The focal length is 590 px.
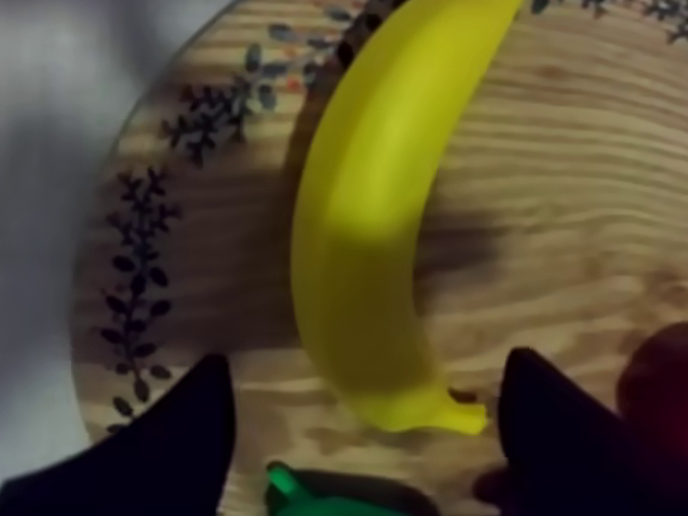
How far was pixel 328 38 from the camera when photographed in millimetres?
161

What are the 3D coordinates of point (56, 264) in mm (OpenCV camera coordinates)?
(-101, 2, 187)

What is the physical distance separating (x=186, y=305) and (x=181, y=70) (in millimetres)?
75

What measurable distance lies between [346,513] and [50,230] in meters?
0.149

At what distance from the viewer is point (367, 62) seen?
141mm

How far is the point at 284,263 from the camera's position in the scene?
189mm

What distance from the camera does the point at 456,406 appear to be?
0.661 feet

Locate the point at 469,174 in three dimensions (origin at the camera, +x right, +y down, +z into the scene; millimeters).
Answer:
(41, -28, 188)

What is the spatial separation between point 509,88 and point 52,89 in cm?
14.9

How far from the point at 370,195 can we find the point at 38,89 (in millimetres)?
117

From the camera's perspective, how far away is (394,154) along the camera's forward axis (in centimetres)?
14.0

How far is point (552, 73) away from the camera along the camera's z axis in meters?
0.175

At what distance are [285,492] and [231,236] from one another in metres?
0.103

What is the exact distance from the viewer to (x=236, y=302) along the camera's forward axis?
19.0 cm

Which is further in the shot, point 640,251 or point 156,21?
point 640,251

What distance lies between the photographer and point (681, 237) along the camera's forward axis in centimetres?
20.3

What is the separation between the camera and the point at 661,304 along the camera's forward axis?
0.213 metres

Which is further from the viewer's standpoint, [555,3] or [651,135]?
[651,135]

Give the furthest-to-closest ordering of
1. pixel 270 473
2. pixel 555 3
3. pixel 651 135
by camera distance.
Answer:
pixel 270 473, pixel 651 135, pixel 555 3

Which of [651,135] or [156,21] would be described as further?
[651,135]

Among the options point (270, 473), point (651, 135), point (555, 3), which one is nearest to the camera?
point (555, 3)

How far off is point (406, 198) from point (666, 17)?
0.391 ft

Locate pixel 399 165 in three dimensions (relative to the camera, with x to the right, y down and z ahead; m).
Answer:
(0.013, -0.023, 0.141)
